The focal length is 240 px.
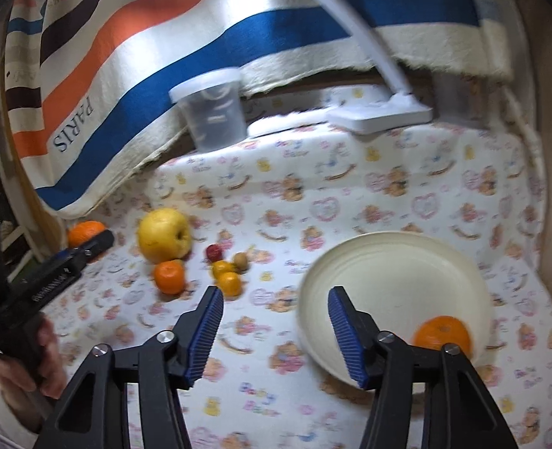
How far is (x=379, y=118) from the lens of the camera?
218 mm

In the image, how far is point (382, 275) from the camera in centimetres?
23.5

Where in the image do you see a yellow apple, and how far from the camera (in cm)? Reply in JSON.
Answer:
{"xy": [164, 235], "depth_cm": 30.2}

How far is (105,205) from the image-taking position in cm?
40.3

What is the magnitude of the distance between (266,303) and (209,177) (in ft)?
0.60

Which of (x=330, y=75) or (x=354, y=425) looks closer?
(x=354, y=425)

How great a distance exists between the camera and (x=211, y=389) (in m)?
0.17

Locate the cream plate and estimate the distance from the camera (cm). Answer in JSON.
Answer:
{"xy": [383, 263], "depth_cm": 24.7}

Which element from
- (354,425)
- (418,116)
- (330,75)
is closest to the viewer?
(354,425)

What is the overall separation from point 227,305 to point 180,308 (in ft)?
0.21

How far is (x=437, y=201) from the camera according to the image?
24.2cm

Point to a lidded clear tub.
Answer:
(214,113)

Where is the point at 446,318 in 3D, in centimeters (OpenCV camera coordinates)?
(12.9, 7.0, 13.3)

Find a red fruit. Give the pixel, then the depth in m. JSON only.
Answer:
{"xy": [214, 252], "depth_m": 0.323}

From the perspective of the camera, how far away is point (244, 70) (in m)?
0.28

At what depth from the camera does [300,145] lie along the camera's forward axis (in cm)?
26.6

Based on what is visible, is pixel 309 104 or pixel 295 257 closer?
pixel 295 257

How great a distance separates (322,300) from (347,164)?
0.510 ft

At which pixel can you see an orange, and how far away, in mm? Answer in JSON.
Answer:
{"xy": [443, 336], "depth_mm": 120}

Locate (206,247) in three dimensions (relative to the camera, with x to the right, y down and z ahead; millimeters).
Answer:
(-101, 33, 330)

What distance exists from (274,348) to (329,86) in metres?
0.36

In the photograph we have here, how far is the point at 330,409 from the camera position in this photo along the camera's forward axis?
134mm
